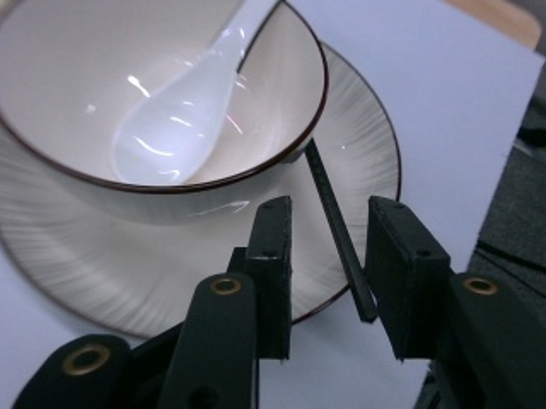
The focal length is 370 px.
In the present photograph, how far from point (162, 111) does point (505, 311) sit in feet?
0.490

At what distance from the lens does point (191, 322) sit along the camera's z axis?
0.062 meters

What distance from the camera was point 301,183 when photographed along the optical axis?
0.641 feet

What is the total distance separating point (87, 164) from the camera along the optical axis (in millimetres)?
155

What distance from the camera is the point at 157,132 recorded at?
0.541 ft

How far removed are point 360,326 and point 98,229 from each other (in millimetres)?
125

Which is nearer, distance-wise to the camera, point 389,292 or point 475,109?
point 389,292

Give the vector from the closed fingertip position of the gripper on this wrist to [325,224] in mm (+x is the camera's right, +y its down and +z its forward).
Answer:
(10, 3, 74)

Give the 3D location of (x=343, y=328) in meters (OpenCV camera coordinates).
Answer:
(0.032, 0.056, 0.166)

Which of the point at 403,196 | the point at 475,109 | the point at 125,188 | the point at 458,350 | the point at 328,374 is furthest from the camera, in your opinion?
the point at 475,109

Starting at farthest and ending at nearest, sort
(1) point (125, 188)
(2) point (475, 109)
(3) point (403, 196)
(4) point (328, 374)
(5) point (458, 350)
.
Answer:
(2) point (475, 109)
(3) point (403, 196)
(4) point (328, 374)
(1) point (125, 188)
(5) point (458, 350)

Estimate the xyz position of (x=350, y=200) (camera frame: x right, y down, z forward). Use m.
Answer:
(0.040, -0.002, 0.188)

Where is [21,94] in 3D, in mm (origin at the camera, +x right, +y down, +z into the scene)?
(-83, -37, 128)

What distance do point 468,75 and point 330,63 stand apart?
12.0 centimetres

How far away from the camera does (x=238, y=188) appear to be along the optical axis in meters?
0.114

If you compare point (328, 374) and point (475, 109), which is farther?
point (475, 109)

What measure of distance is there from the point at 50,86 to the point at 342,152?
135 mm

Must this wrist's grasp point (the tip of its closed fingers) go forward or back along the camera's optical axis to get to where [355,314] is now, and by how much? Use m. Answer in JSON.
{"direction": "forward", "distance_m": 0.057}

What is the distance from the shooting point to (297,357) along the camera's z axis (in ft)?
0.518

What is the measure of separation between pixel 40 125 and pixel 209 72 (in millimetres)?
67

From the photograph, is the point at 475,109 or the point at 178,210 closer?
the point at 178,210

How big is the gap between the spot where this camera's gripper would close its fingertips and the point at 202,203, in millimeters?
40

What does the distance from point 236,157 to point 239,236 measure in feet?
0.120

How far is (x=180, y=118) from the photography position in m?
0.164

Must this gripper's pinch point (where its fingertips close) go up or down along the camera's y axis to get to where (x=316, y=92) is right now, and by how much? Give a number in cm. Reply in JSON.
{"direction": "up", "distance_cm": 4.9}

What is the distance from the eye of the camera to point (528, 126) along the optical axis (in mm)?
1078

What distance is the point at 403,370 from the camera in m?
0.159
